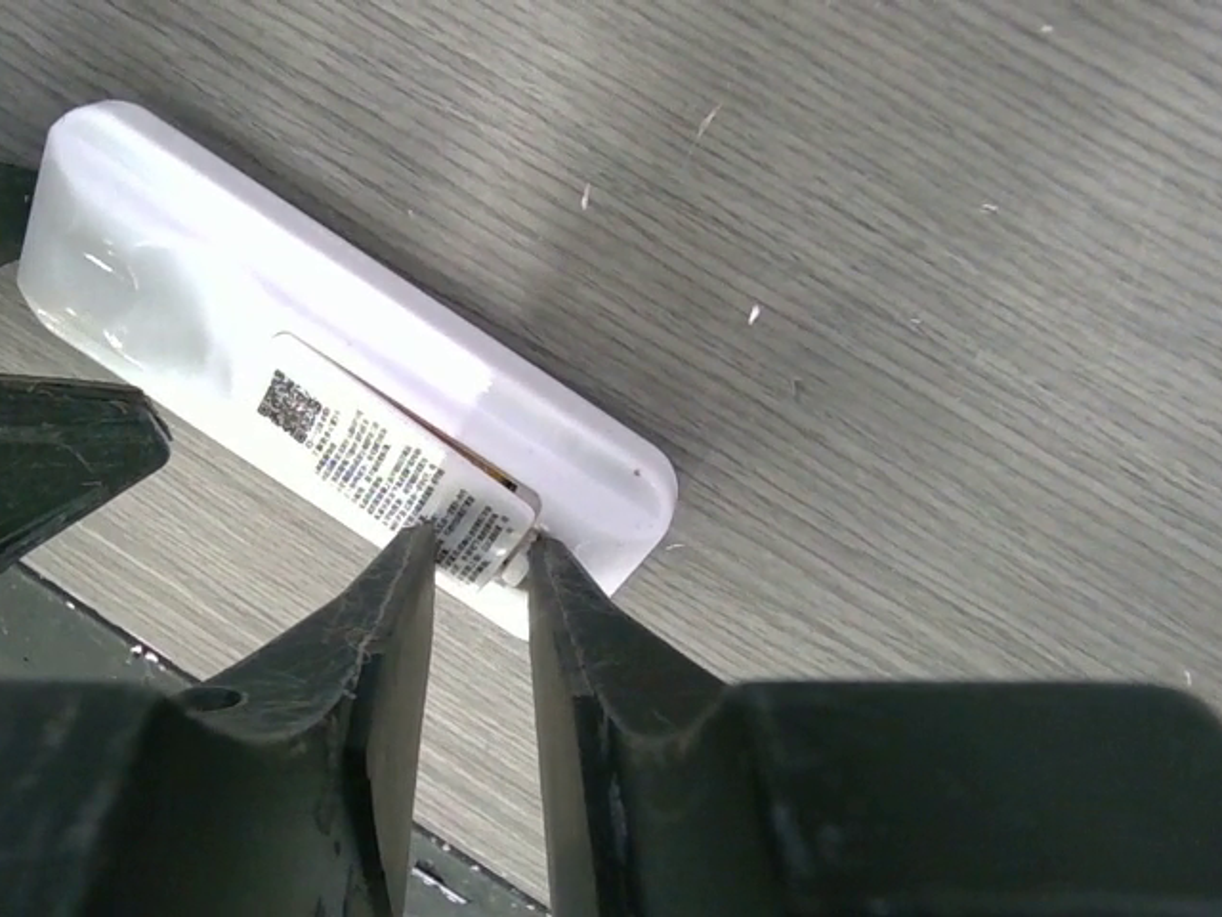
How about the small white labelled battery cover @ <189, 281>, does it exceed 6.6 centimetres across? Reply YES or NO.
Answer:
NO
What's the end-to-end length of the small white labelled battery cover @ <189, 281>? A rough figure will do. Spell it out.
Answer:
Thirteen centimetres
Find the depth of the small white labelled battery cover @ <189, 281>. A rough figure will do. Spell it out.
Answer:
Fifteen centimetres
